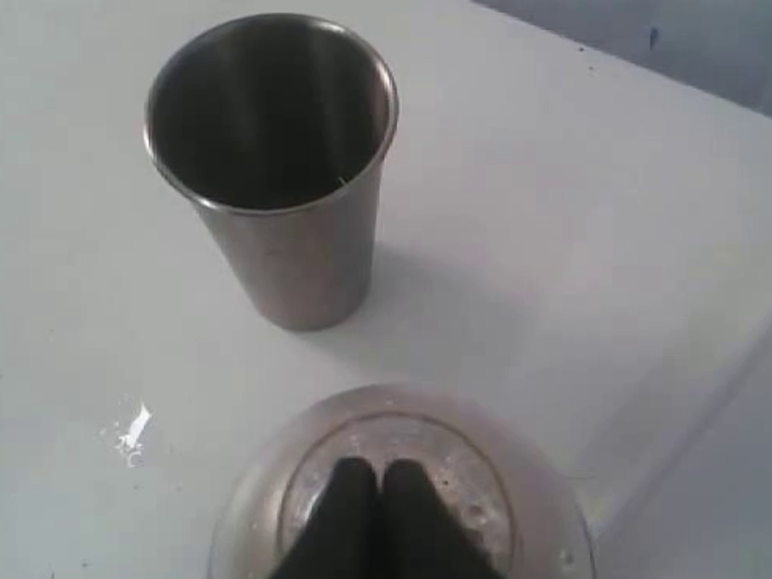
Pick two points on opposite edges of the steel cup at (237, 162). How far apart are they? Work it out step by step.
Real span: about 8.2 cm
Edges: (146, 147), (379, 187)
Span in the image = sqrt((379 - 146)^2 + (187 - 147)^2) = 236 px
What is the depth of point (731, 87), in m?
0.461
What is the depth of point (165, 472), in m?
0.350
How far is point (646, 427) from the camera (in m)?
0.344
